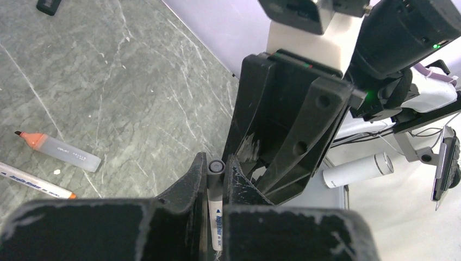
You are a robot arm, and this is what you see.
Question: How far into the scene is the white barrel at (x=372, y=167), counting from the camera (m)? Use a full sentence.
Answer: Measured from the camera, the white barrel at (x=372, y=167) is 0.72 meters away.

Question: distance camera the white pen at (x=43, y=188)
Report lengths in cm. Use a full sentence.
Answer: From the lens, the white pen at (x=43, y=188) is about 29 centimeters away.

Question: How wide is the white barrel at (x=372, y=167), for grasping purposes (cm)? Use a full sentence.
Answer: To fit around the white barrel at (x=372, y=167), the fingers should spread 6 centimeters.

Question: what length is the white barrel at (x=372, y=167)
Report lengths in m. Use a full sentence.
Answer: Measured along its longest side, the white barrel at (x=372, y=167) is about 0.21 meters.

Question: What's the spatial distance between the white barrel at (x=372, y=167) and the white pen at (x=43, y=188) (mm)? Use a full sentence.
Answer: Measured in 3D, the distance from the white barrel at (x=372, y=167) to the white pen at (x=43, y=188) is 796 millimeters.

